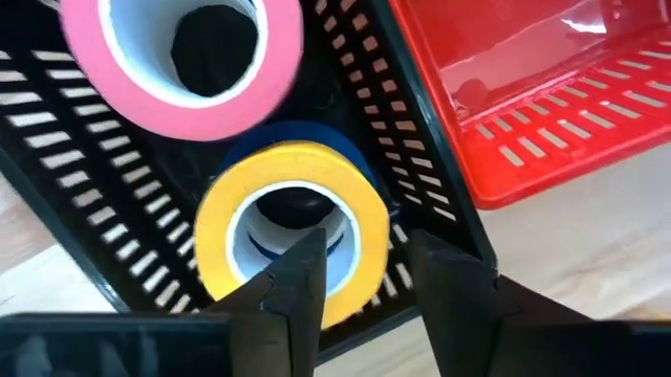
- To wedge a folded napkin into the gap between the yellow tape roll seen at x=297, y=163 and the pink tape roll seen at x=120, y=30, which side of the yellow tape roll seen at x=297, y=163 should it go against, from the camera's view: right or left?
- left
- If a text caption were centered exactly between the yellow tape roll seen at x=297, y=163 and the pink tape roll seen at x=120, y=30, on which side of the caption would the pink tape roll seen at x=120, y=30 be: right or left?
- left
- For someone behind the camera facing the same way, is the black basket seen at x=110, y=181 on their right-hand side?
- no
